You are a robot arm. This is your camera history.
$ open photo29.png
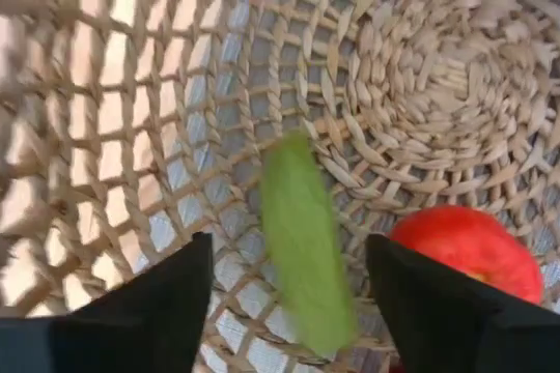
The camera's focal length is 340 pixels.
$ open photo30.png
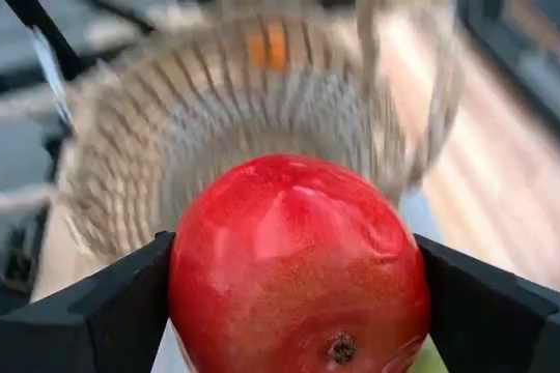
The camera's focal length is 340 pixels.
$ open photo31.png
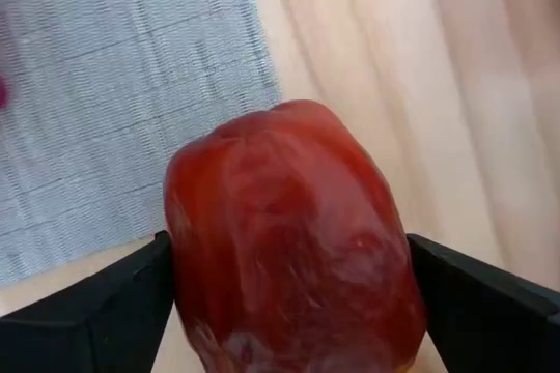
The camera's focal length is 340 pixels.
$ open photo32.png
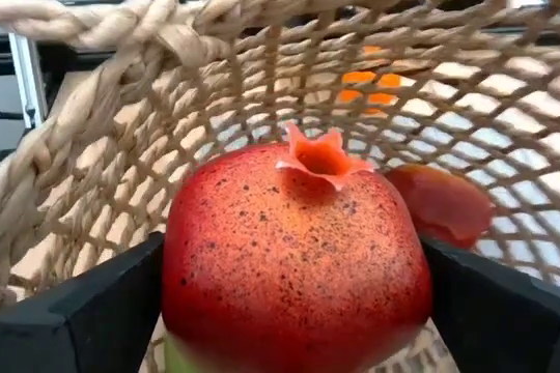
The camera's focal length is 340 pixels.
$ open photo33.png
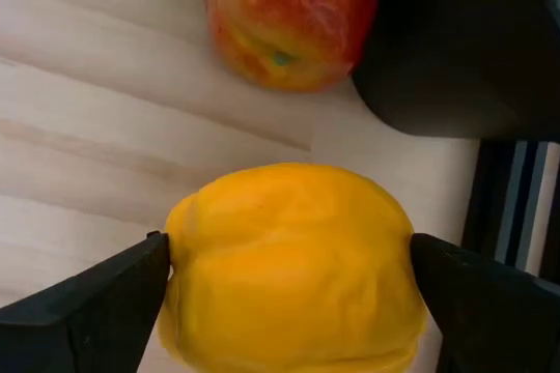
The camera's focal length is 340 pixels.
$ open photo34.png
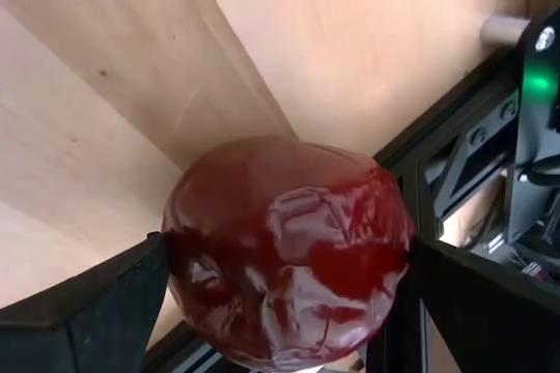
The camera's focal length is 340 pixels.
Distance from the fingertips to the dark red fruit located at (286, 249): 2.4 centimetres.
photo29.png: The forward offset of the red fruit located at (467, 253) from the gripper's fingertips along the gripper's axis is 4.7 centimetres.
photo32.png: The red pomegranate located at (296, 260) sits 3.3 centimetres from the gripper's fingertips.
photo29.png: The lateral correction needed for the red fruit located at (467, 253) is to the right.
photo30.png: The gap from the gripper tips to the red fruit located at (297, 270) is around 3.5 centimetres.
